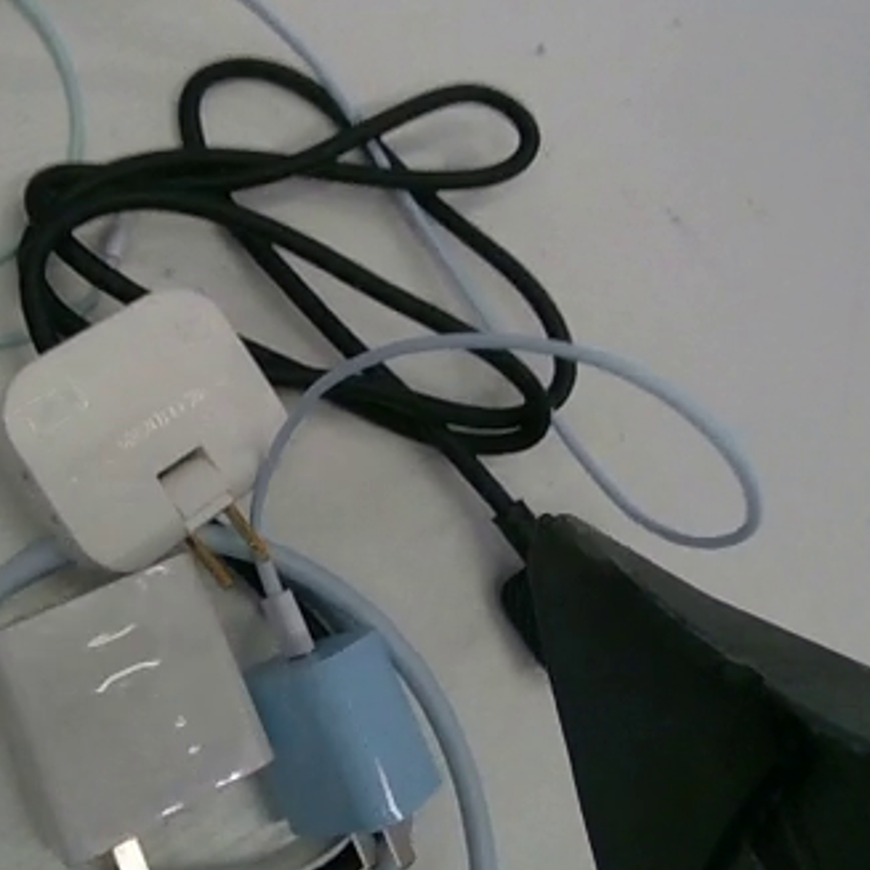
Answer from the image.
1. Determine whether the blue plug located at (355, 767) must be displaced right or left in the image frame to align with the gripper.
left
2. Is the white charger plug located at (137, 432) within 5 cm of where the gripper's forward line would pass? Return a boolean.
false
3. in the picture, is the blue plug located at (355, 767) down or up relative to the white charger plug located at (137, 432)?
down
